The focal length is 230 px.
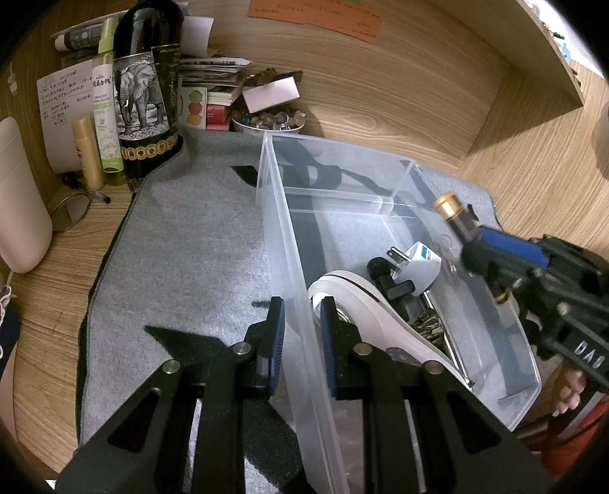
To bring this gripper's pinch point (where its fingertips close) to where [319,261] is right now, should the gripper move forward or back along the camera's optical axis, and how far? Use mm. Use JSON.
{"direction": "forward", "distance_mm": 68}

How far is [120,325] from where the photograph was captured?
118mm

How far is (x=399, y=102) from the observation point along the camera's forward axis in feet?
1.139

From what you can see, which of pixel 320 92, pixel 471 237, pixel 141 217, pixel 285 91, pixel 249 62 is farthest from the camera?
pixel 320 92

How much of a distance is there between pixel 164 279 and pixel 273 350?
122 millimetres

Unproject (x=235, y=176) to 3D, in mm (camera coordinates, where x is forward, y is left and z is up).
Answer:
(241, 77, 77)

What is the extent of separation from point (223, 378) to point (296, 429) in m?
0.086

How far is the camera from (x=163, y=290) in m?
0.145

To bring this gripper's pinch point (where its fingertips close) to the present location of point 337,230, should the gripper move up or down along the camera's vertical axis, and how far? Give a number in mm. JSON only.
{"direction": "up", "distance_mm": 50}

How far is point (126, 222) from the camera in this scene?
0.558 ft

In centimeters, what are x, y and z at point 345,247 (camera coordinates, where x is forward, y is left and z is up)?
(21.6, -3.7, -0.1)

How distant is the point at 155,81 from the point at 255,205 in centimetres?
15.9

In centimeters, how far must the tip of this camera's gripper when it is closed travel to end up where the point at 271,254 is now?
5.1

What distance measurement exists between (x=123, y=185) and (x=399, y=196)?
334mm

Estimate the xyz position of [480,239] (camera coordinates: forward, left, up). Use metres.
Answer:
(0.109, -0.102, 0.004)

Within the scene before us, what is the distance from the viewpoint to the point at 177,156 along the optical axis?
0.677ft

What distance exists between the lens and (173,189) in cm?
20.7

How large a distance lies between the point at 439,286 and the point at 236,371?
0.723ft

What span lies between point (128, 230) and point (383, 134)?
0.437 meters

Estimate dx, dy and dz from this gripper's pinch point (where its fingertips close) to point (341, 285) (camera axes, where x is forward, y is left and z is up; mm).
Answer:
(7, -22, 11)

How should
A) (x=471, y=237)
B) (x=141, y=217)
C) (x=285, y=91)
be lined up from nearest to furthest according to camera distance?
(x=471, y=237) < (x=141, y=217) < (x=285, y=91)

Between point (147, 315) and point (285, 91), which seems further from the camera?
point (285, 91)

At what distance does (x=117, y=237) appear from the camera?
0.529 feet

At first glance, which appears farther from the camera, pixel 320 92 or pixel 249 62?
pixel 320 92

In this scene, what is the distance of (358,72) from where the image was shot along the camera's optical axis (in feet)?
0.995

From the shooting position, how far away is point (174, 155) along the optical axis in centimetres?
20.3

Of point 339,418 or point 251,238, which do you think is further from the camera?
point 251,238
